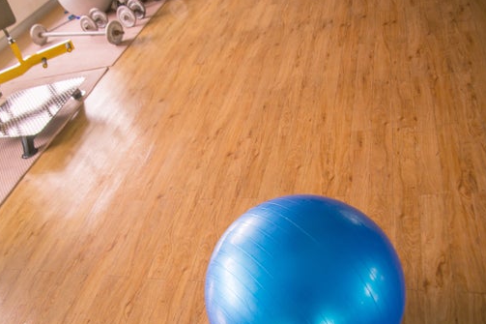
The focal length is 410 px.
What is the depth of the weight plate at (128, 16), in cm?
415.2
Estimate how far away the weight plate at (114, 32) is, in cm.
390.6
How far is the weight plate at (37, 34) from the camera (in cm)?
443.8
